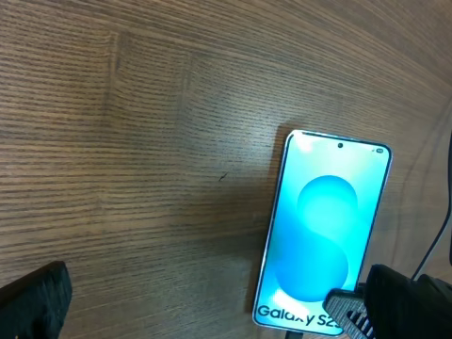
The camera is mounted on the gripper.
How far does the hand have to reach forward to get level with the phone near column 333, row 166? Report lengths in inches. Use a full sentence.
The forward offset of the phone near column 333, row 166 from the gripper's fingertips along the tool axis is 4.3 in.
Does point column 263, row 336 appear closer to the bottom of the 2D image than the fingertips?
Yes.
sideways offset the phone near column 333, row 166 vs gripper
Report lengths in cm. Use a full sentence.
Lining my fingers up with the phone near column 333, row 166 takes a sideways move of 7.3 cm right.
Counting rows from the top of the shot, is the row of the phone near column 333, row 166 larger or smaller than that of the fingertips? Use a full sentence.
The row number is smaller for the phone near column 333, row 166.
